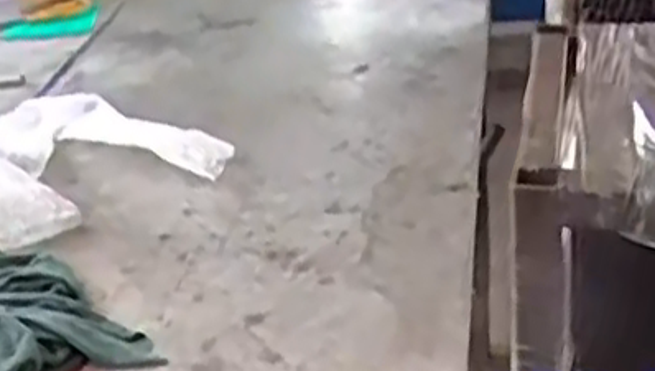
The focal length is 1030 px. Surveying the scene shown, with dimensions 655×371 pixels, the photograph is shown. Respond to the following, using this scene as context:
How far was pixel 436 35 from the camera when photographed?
4.430ft

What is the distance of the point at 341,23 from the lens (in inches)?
58.33

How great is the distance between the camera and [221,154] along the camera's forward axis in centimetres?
105.4

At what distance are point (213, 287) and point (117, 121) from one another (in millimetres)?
359

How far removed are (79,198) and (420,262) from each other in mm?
354

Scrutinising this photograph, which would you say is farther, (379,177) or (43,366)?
(379,177)

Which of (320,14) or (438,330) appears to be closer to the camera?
(438,330)

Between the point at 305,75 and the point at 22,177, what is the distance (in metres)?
0.385

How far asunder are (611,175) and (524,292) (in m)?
0.093

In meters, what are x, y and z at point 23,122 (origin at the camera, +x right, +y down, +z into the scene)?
(-0.344, -0.071, 1.165)

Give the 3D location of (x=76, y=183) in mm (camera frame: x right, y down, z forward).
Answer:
(-256, -2, 1046)

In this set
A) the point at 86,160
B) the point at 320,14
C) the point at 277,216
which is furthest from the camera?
the point at 320,14

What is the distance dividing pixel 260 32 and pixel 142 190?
1.327 feet

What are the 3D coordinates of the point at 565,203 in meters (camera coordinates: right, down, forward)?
(0.138, 0.011, 0.594)

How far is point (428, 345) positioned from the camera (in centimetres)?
76.5

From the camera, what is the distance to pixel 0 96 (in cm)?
128.5

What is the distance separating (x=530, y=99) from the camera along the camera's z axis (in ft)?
2.228

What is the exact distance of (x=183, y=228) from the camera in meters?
0.962

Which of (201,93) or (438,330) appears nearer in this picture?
(438,330)

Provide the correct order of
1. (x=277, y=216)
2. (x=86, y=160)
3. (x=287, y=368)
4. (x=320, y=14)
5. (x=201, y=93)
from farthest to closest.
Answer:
(x=320, y=14)
(x=201, y=93)
(x=86, y=160)
(x=277, y=216)
(x=287, y=368)

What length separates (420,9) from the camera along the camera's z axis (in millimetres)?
1347

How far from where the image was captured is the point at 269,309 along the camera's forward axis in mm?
831

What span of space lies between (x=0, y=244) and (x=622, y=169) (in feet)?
1.950
